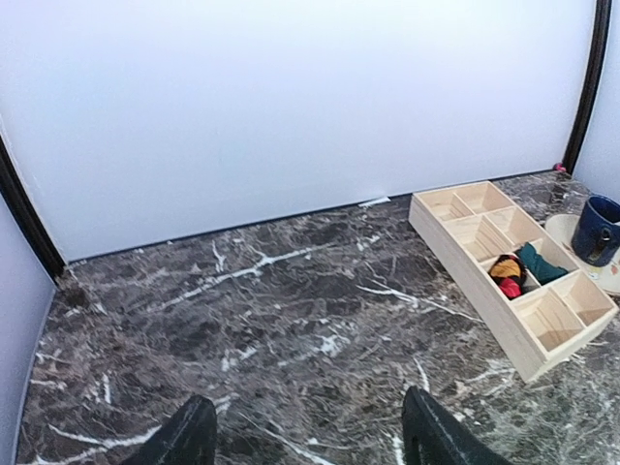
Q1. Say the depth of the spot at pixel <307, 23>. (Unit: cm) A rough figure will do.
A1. 39

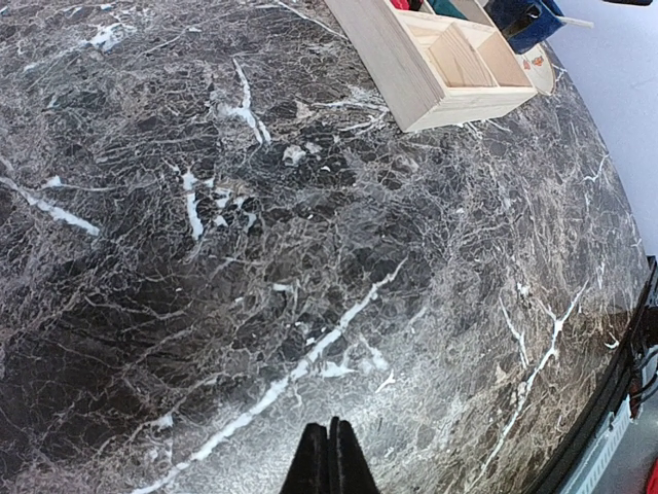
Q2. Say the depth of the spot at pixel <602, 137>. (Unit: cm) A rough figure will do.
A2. 49

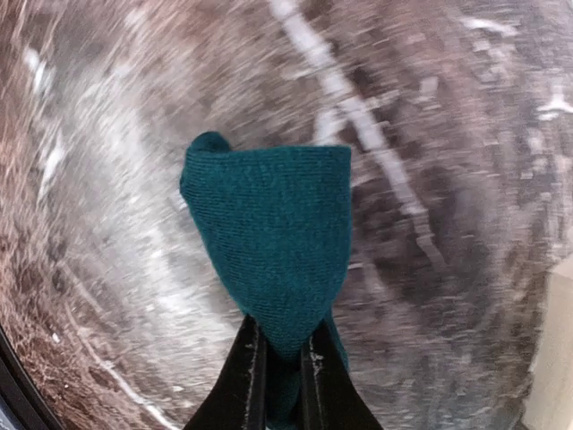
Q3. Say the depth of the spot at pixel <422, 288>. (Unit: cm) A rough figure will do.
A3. 14

